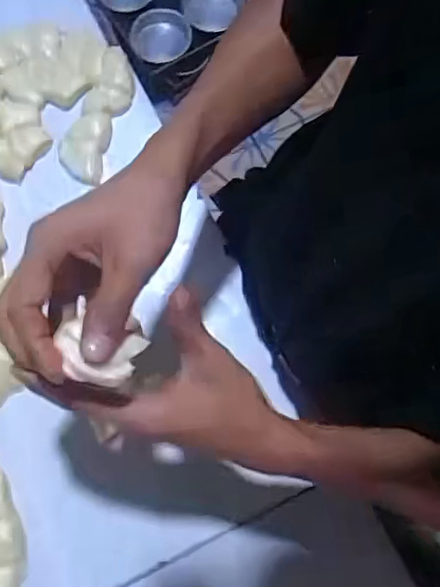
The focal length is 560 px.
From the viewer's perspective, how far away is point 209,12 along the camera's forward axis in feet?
4.79

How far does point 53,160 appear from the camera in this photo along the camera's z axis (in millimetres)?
560

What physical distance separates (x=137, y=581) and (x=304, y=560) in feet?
0.49

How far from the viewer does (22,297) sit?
276 mm

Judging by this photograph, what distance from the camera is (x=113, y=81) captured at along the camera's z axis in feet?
1.90

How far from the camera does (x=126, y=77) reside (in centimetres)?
58.3

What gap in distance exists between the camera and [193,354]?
333 millimetres

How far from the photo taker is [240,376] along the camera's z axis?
347mm

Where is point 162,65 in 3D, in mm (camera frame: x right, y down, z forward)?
(-161, -612, 1443)

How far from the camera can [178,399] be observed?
325 millimetres

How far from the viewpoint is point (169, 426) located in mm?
320

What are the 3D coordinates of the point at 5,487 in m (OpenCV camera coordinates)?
(-0.201, 0.176, 0.506)

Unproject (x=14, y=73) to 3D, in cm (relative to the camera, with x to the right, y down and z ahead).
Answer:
(-22.6, -24.1, 56.6)
